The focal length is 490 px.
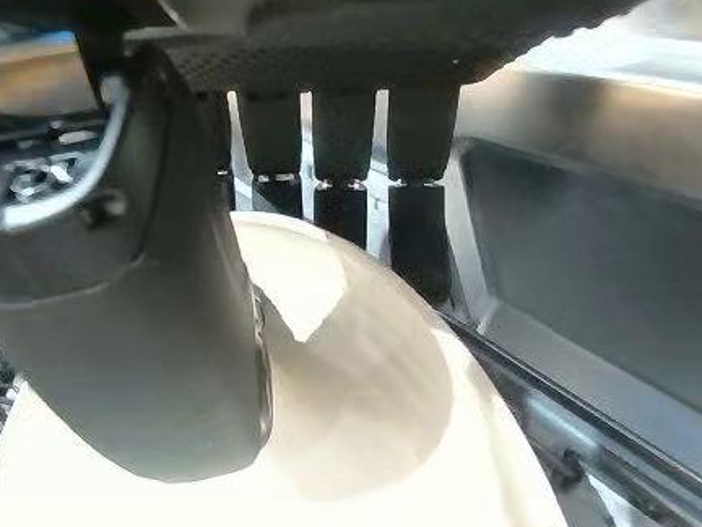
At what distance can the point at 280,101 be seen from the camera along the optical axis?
0.11 m

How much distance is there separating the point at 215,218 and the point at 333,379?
5.9 cm

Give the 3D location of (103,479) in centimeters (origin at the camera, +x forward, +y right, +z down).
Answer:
(13.1, -7.0, 6.1)

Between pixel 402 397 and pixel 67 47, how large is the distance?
89mm

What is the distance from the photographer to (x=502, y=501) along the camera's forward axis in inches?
4.14

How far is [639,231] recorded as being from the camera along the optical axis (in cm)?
19.5

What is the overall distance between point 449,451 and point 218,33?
0.301ft

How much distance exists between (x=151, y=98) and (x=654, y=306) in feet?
0.69

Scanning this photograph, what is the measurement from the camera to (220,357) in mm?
72

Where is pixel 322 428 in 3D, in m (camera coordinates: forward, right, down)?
(0.115, -0.007, 0.039)

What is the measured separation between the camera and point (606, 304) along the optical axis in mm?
219

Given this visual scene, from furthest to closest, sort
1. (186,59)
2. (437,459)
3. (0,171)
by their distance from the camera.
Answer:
(437,459), (186,59), (0,171)

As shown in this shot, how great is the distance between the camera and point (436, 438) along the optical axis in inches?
4.26

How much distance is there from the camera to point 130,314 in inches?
2.29

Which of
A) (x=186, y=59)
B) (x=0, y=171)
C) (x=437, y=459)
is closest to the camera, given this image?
(x=0, y=171)

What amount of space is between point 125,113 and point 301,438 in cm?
8.9

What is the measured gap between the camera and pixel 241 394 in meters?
0.08

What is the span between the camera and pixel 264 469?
0.399ft

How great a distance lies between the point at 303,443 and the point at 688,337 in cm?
16.6

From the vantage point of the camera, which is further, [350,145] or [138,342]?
[350,145]

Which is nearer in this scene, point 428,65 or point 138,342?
point 138,342

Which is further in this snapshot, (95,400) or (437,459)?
(437,459)

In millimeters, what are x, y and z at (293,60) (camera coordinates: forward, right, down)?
(79, -9, -32)
